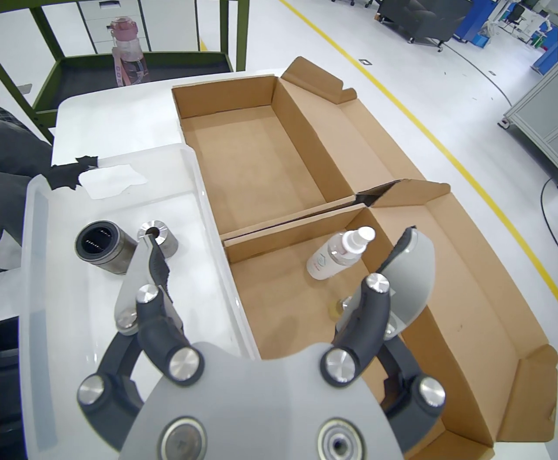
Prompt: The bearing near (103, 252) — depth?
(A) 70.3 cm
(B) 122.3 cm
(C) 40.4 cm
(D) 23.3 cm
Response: (D) 23.3 cm

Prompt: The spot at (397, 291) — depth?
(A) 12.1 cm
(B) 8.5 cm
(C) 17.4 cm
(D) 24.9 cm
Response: (B) 8.5 cm

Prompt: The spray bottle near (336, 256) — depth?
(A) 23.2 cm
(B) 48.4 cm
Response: (A) 23.2 cm

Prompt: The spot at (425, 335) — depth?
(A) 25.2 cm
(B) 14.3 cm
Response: (A) 25.2 cm

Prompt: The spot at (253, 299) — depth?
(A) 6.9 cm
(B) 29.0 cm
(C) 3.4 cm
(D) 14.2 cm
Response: (B) 29.0 cm

